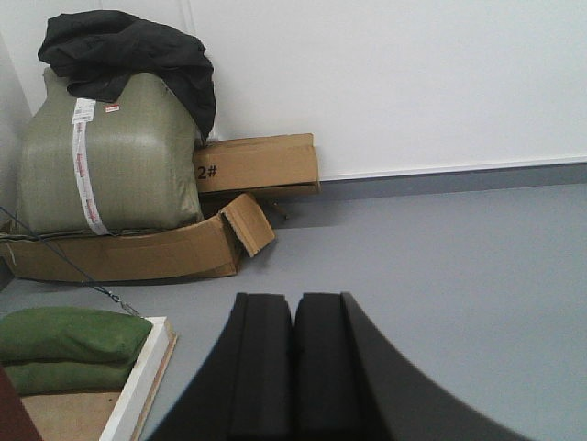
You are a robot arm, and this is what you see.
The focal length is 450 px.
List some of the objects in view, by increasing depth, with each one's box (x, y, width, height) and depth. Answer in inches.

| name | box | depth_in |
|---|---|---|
| white wooden tray | [22, 317, 155, 124] | 42.4 |
| green folded cloth | [0, 307, 152, 57] | 47.7 |
| green folded cloth | [4, 361, 129, 34] | 48.7 |
| large green bag | [18, 68, 184, 165] | 59.7 |
| black cloth | [39, 10, 177, 130] | 61.8 |
| brown cardboard box | [0, 194, 275, 88] | 63.1 |
| brown cardboard box | [193, 134, 126, 65] | 69.6 |

